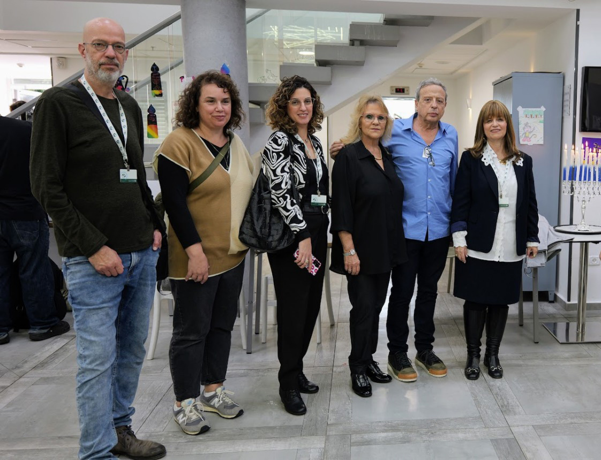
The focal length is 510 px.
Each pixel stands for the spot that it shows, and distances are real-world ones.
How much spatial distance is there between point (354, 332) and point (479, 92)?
20.8 feet

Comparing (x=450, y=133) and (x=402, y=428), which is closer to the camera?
(x=402, y=428)

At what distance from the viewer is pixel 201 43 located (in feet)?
12.6

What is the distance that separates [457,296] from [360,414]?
87 cm

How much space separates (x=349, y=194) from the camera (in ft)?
8.28

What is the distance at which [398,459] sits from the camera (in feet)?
7.09

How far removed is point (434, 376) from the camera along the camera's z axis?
2.94 metres

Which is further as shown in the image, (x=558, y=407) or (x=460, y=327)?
(x=460, y=327)

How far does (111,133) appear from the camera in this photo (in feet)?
6.13

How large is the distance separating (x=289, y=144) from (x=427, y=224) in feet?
3.01

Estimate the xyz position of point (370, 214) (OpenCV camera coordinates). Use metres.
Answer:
(0.35, -0.08, 2.54)

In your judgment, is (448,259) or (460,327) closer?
(460,327)

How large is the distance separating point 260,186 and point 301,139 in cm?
31

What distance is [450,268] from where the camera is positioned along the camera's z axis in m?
4.70

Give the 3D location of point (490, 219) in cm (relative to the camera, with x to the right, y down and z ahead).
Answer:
(103, -6, 277)

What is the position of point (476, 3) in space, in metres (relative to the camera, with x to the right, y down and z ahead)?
(1.37, -1.76, 3.98)

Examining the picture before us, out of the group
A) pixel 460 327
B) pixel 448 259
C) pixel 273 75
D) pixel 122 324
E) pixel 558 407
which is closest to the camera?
pixel 122 324

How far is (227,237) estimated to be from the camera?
2264 mm

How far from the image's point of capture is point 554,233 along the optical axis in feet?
11.5

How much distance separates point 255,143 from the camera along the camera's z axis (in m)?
4.65

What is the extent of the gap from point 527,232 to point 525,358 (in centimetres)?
87

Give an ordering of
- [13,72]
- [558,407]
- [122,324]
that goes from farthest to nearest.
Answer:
[13,72]
[558,407]
[122,324]

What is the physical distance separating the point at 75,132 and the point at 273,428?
5.15 feet
